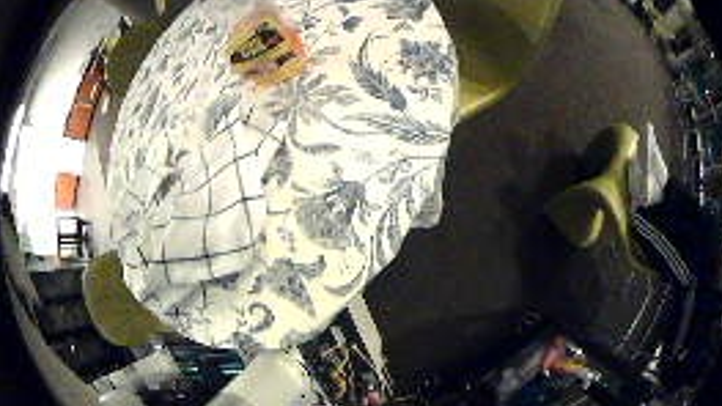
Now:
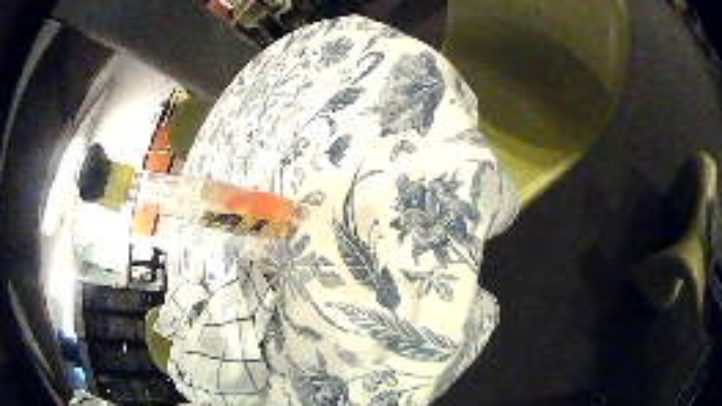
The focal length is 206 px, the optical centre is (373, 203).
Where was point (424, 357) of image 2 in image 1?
[429, 141]
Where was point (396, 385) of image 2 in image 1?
[410, 170]
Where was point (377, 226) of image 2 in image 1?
[386, 64]
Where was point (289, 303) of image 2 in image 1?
[300, 129]
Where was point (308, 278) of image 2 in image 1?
[324, 103]
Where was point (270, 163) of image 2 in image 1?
hidden
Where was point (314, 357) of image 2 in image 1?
[329, 171]
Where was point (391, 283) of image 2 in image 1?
[399, 95]
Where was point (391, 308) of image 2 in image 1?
[400, 109]
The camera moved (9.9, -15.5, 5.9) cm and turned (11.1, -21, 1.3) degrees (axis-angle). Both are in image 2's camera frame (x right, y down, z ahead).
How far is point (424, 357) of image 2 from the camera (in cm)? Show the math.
Match in image 1: (429, 141)
Lens distortion: too large to triangulate
Estimated depth ~ 13.9 cm
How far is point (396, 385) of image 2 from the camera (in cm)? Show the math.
Match in image 1: (410, 170)
Lens distortion: too large to triangulate
Estimated depth ~ 14.2 cm
